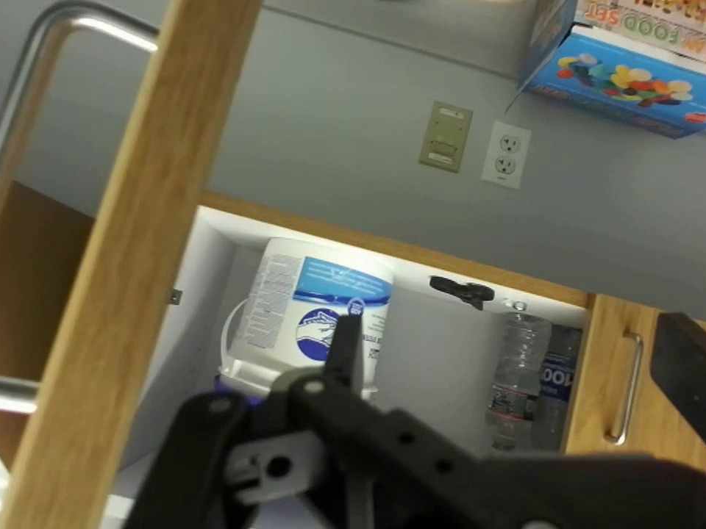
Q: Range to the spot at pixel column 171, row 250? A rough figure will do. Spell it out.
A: twelve centimetres
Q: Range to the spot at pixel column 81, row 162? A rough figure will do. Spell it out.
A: ninety-three centimetres
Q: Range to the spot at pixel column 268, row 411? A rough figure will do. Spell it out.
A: twelve centimetres
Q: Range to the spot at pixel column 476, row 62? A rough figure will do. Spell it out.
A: ninety-six centimetres
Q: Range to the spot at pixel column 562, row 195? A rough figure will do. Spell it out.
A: ninety-two centimetres
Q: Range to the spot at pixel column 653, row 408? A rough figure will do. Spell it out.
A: fifty-two centimetres
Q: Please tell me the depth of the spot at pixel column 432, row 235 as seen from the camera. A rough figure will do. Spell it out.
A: ninety-one centimetres
